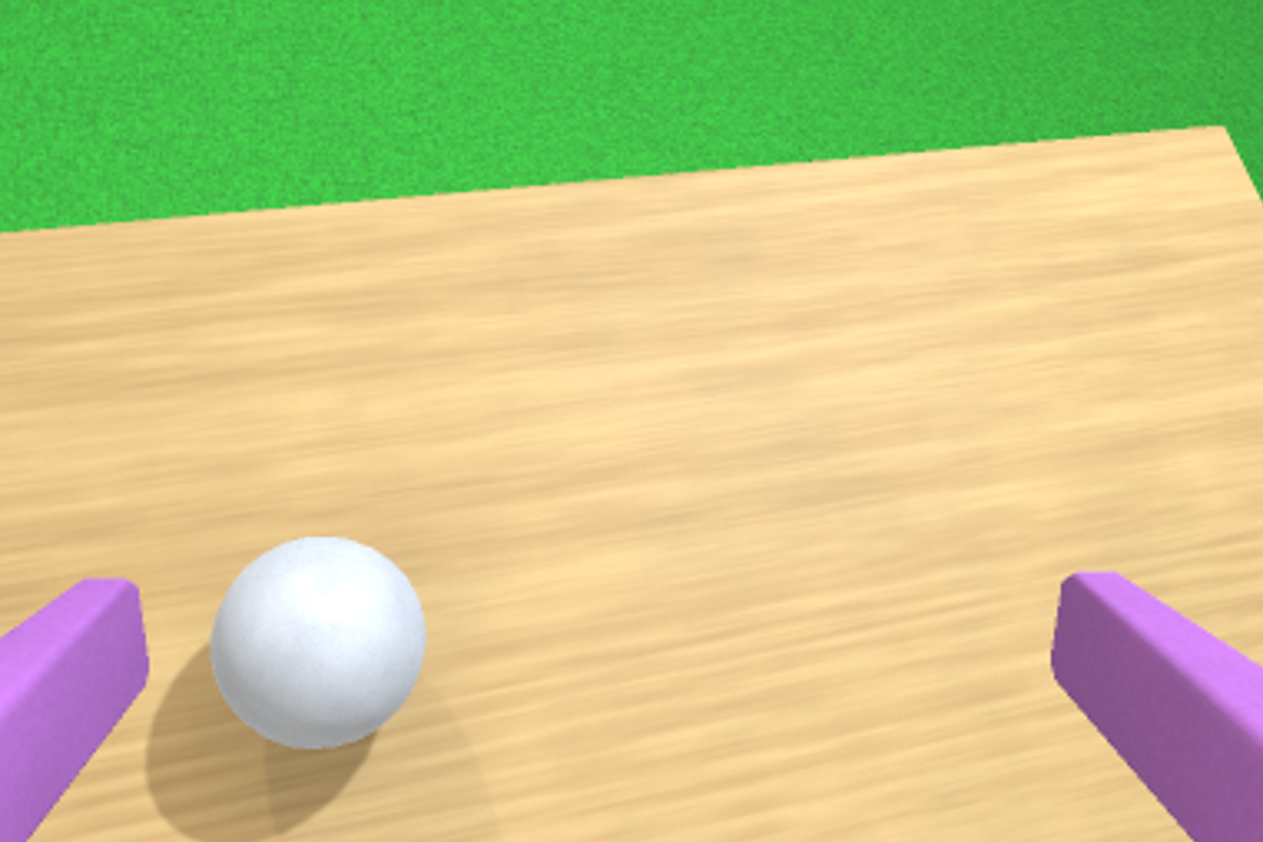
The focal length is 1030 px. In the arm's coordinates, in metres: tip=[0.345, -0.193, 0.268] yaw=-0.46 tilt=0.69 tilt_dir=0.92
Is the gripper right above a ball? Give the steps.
Ball: pixel (319, 641)
Spot straight below the gripper: (468, 769)
Offset right in the picture: about -0.049 m
Offset up in the picture: about 0.031 m
Picture right, in the arm's axes = (cos(yaw), sin(yaw)) = (cos(-0.46), sin(-0.46)) = (0.896, -0.444)
Picture up, in the arm's axes = (-sin(yaw), cos(yaw)) = (0.444, 0.896)
Move = offset right * picture right + offset up * picture up = -0.049 * (0.896, -0.444) + 0.031 * (0.444, 0.896) = (-0.030, 0.050) m
Goal = tip + move = (0.345, -0.193) + (-0.030, 0.050) = (0.315, -0.143) m
Length of the move = sqrt((-0.030)^2 + 0.050^2) = 0.058 m
Lined up (within 0.02 m)? 0.058 >= 0.02, so no
